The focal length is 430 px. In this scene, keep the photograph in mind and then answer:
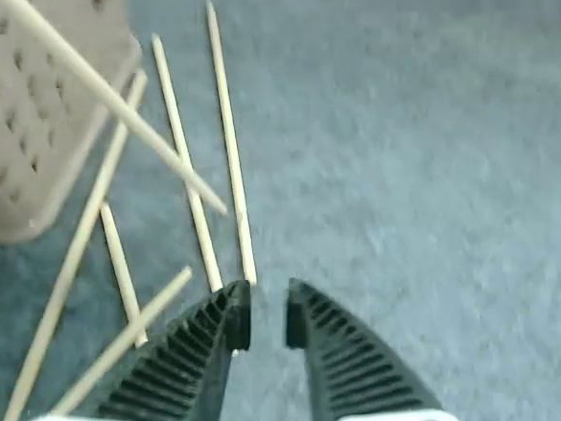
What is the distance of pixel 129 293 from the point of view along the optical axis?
0.706 feet

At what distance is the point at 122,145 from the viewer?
0.26 meters

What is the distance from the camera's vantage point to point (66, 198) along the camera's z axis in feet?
0.79

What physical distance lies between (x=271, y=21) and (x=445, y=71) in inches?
5.83

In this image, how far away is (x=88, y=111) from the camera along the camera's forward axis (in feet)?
0.79

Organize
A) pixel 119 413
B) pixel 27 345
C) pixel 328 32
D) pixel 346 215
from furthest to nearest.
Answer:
pixel 328 32
pixel 346 215
pixel 27 345
pixel 119 413

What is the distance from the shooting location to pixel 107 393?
8.6cm

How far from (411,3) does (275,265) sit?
298 mm

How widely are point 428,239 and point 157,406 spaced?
8.48 inches

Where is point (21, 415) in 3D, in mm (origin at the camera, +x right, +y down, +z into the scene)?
(-110, 87, 185)

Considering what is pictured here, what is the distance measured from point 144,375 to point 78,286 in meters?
0.14

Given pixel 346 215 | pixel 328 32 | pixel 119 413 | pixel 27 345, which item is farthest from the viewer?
pixel 328 32

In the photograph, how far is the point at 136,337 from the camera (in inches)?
8.15

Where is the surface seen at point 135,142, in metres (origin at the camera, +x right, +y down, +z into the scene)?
(-0.089, -0.042, 0.267)

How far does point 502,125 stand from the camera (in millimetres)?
330

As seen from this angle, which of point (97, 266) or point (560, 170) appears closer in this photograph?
point (97, 266)

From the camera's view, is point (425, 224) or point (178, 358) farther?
point (425, 224)

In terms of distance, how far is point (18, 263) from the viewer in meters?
0.22

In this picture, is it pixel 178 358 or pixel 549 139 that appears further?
pixel 549 139

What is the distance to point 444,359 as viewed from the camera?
226 millimetres

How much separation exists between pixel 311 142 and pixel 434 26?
190mm

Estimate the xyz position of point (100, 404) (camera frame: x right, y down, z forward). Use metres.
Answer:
(-0.033, 0.036, 0.081)

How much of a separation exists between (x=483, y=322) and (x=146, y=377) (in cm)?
20.8
